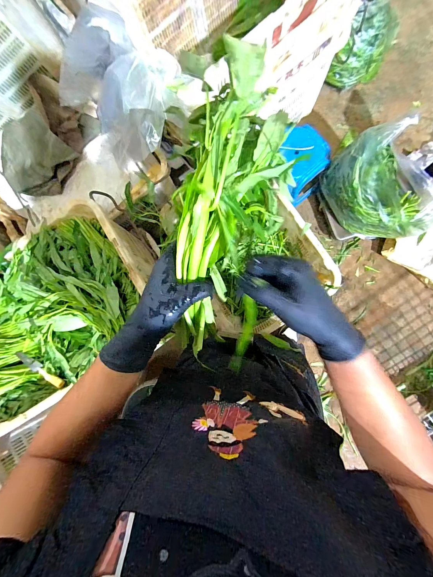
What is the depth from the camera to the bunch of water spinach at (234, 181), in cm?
26.7
